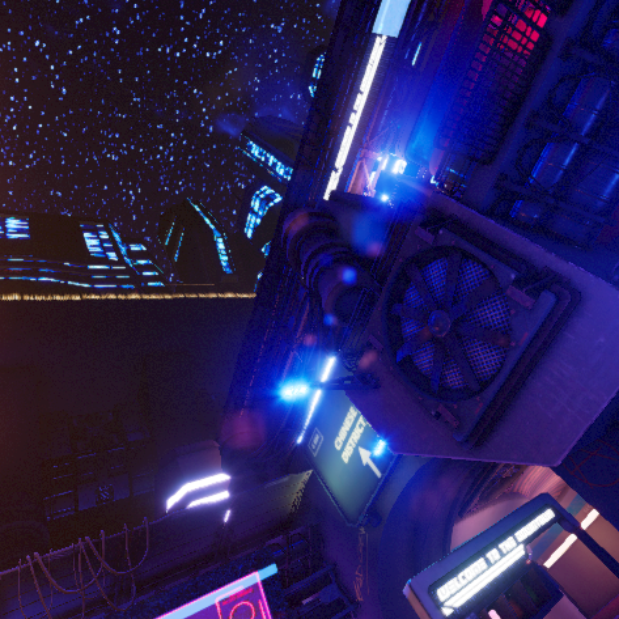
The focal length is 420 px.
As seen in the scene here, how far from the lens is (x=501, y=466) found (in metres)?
21.6

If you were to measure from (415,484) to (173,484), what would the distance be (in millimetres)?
40892

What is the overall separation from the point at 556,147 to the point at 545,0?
124 inches

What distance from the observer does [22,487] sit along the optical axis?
65.6 m

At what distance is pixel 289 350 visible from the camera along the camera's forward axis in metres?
52.9

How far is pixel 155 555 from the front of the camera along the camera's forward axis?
18.6 m

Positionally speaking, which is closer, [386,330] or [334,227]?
[386,330]

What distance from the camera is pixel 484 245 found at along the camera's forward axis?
913 centimetres

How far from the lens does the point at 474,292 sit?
9310mm

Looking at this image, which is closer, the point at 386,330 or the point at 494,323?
the point at 494,323

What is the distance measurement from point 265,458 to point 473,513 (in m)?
13.3

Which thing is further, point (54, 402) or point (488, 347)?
point (54, 402)

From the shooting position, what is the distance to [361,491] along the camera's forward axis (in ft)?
67.5

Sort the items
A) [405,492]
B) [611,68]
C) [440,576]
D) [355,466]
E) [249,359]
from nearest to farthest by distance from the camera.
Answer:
[440,576] < [611,68] < [405,492] < [355,466] < [249,359]

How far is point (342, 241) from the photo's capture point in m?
20.2

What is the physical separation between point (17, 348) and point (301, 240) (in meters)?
67.0

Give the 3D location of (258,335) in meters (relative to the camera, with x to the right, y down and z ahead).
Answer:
(-6.69, 3.45, 57.65)

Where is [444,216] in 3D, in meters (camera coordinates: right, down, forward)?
(3.62, -2.49, 10.85)

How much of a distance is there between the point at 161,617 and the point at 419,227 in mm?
19195

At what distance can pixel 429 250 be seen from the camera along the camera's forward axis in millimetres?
10455

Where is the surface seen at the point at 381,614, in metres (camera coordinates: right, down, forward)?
(3.61, 14.91, 20.66)

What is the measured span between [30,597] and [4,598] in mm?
899

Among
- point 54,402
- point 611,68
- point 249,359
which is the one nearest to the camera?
point 611,68
